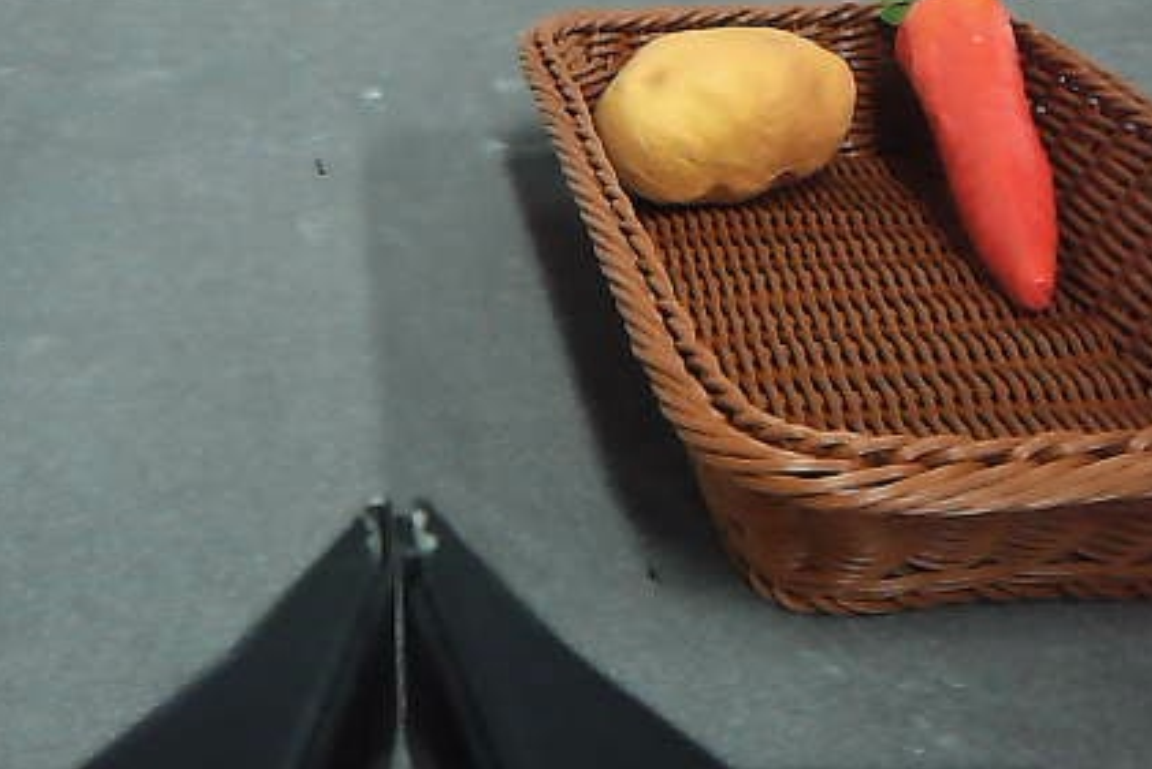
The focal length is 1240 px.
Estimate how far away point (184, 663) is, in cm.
28.6
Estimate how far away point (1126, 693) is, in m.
0.28
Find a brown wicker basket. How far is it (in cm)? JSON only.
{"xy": [909, 441], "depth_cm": 24.4}
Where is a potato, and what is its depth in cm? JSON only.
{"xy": [726, 113], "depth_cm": 42.5}
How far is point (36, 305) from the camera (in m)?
0.42
